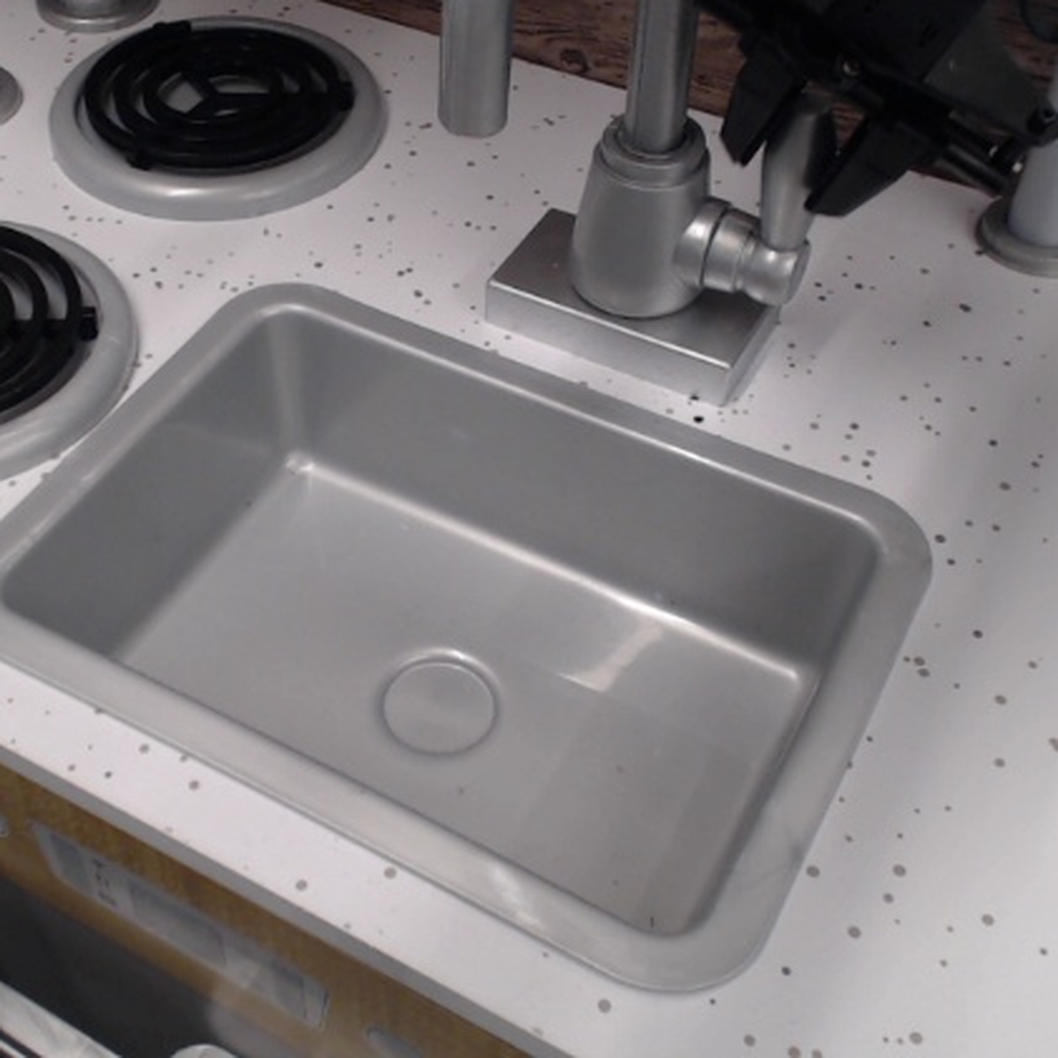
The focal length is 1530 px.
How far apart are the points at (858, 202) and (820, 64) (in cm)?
4.3
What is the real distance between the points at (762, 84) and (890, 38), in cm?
4.1
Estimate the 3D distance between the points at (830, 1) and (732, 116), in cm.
4.8
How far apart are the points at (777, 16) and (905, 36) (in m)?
0.039
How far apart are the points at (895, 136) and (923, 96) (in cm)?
1.3
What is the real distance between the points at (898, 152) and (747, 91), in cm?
4.5
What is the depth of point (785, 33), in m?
0.418
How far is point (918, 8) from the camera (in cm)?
38.6
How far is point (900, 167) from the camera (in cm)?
42.4
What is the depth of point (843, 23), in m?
0.402
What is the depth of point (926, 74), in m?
0.402
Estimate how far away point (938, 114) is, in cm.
41.5
